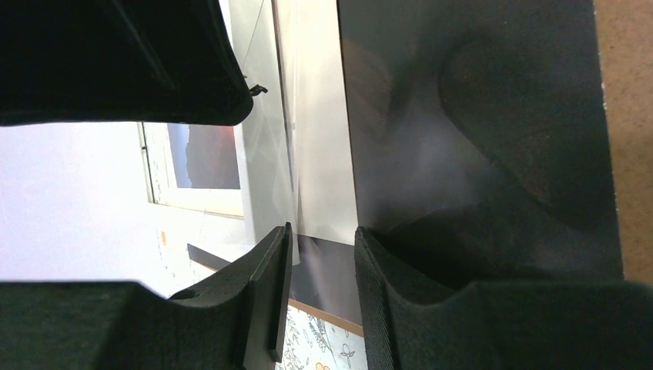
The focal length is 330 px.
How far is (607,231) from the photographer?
8.2cm

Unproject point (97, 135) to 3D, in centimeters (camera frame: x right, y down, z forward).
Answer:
(-34.5, -8.0, 49.0)

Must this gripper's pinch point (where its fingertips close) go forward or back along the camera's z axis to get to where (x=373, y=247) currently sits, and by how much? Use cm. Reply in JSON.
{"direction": "back", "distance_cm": 3.7}

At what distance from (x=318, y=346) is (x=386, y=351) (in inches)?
5.51

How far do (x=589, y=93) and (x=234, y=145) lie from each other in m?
0.216

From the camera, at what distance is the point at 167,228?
46.4 centimetres

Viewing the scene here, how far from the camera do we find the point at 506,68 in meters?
0.095

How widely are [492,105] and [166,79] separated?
9.7 cm

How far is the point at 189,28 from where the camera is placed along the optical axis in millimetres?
96

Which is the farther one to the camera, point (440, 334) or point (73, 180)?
point (73, 180)

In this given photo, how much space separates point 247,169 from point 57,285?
0.442ft

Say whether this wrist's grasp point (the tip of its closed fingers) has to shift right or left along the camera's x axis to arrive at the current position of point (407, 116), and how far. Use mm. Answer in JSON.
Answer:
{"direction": "right", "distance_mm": 32}

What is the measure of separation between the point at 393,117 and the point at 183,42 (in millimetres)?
77

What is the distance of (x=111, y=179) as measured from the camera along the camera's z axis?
50.0 cm

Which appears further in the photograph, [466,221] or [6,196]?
[6,196]

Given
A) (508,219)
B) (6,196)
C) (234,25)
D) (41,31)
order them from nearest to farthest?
(41,31), (508,219), (234,25), (6,196)

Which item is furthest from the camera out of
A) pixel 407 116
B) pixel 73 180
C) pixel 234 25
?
pixel 73 180

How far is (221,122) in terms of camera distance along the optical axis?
119 mm

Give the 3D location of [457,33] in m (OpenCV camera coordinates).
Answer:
(0.041, -0.049, 0.105)

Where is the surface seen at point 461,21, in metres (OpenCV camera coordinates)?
(0.042, -0.052, 0.103)

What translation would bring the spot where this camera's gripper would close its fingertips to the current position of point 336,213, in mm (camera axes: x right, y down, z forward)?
(6, -7, 15)

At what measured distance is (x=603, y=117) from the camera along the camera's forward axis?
0.079m

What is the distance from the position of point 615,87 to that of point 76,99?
12.9 cm

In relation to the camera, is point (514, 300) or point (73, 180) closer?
point (514, 300)

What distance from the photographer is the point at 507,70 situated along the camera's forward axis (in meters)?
0.094

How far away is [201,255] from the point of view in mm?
354

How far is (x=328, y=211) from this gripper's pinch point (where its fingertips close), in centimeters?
2.1
